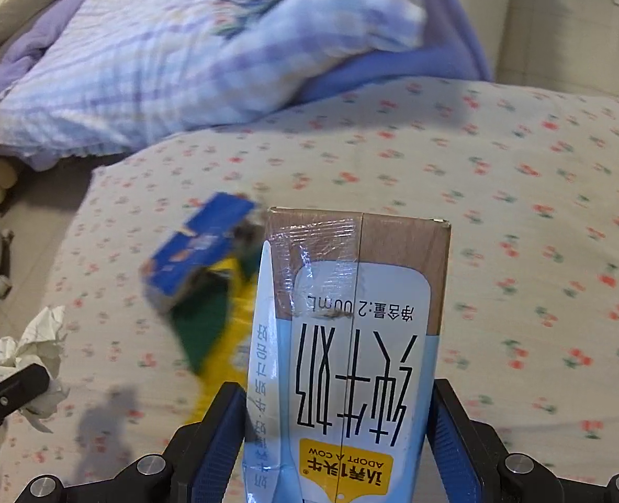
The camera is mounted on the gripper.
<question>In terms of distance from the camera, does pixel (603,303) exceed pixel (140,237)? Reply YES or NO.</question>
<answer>NO</answer>
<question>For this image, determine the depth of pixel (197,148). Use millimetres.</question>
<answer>approx. 419 mm</answer>
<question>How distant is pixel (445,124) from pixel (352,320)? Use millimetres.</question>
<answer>approx. 297 mm</answer>
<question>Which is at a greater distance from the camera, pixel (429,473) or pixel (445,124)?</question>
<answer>pixel (445,124)</answer>
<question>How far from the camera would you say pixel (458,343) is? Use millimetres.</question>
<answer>approx. 218 mm</answer>
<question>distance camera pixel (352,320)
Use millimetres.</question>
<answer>approx. 83 mm</answer>
